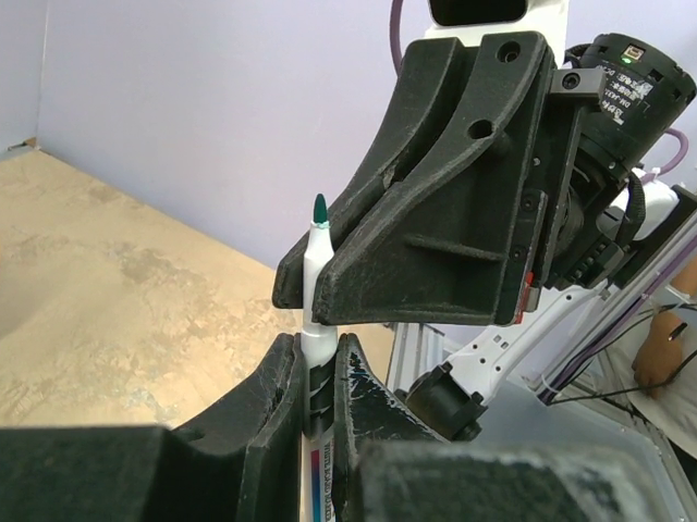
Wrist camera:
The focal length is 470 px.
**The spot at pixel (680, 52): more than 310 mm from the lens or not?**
yes

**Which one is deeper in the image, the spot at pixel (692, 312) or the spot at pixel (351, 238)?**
The spot at pixel (692, 312) is further.

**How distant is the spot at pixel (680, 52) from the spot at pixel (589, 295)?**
410 mm or so.

